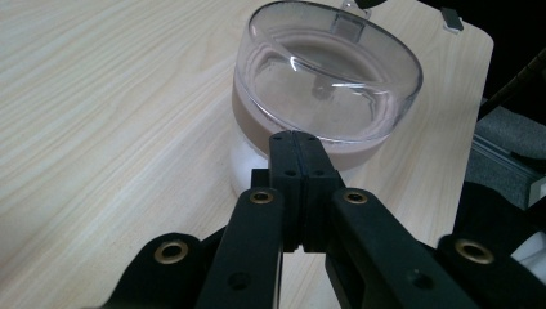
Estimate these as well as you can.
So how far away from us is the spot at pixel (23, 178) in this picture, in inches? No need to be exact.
7

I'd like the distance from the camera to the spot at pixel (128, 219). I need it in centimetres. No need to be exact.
17

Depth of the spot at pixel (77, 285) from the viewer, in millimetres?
150

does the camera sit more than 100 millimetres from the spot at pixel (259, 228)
no

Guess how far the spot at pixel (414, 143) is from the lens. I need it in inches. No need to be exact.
10

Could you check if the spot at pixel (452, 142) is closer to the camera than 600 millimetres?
yes

